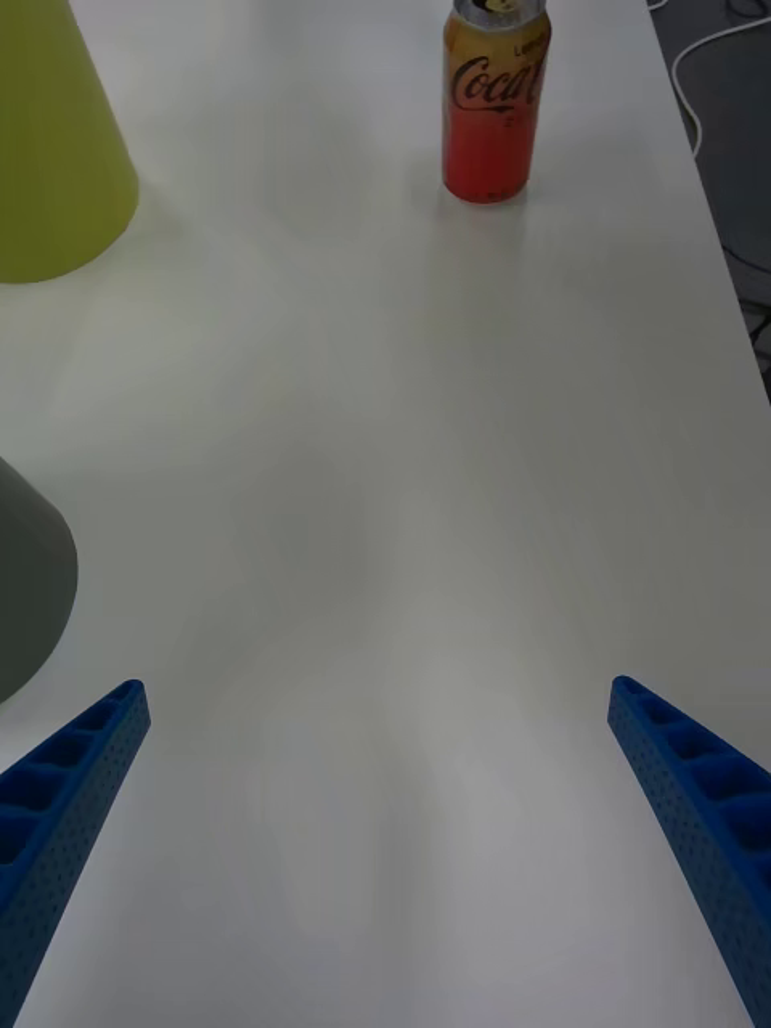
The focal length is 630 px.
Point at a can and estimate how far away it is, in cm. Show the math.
Position in the image: (493, 66)
Edge pixels: (444, 101), (538, 101)
Apparent size = 538 - 444 = 94 px
Physical size ~ 5.7 cm
Distance = focal length * physical size / apparent size = 630 * 5.7 / 94 = 38.2 cm
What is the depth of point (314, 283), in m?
0.444
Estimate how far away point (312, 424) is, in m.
0.401
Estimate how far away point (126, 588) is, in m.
0.375
